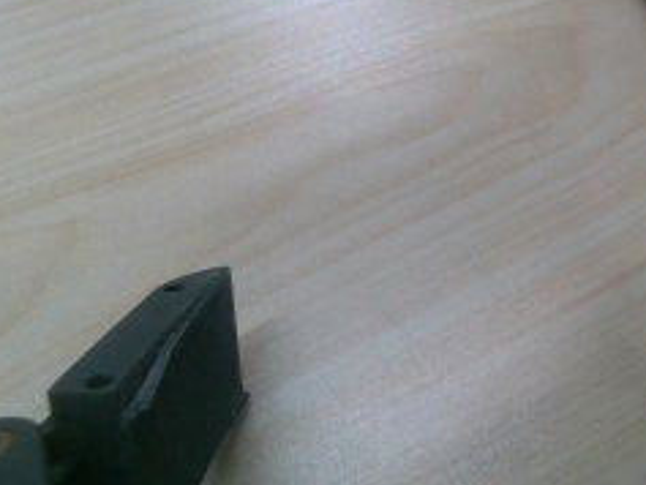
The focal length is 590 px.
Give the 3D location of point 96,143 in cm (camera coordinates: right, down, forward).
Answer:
(-5.1, -2.3, 14.3)

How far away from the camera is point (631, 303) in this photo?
10.9 cm

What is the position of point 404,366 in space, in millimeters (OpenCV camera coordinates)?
(15, 23, 108)

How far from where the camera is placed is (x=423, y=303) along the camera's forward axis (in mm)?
114

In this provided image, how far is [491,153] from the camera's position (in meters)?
0.131

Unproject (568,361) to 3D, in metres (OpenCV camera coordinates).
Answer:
(0.046, 0.022, 0.105)

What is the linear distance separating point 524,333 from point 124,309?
0.078 m

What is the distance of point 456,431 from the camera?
0.101 m

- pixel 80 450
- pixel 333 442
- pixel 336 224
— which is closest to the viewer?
pixel 80 450

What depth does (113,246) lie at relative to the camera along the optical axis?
12.8 cm

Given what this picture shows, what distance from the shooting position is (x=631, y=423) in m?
0.098

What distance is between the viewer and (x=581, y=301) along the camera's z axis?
4.36 inches

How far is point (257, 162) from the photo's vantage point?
0.136m

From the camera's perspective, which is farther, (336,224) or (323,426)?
(336,224)

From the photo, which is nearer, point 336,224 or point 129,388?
point 129,388

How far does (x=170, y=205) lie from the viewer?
0.132 m

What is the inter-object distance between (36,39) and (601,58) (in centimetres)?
14.5

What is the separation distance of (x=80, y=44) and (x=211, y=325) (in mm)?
108

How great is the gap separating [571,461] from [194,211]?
0.089 meters

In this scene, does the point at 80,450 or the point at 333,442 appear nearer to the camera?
the point at 80,450

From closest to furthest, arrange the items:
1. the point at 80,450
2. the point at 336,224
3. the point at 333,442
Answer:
the point at 80,450, the point at 333,442, the point at 336,224

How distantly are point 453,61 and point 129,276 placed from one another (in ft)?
0.301
